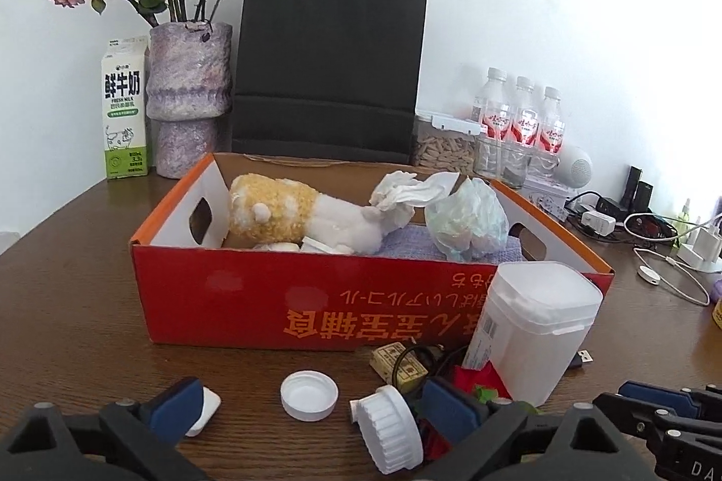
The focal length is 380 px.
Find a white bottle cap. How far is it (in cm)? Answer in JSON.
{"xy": [310, 395], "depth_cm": 19.5}
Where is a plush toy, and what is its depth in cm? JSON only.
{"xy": [277, 211], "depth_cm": 28.3}
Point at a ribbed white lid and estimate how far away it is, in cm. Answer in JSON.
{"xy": [391, 430], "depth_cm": 14.6}
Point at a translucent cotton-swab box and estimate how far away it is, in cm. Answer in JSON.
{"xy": [532, 328], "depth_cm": 15.6}
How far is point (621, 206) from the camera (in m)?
0.60
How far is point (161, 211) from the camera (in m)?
0.23
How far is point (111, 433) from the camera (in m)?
0.07
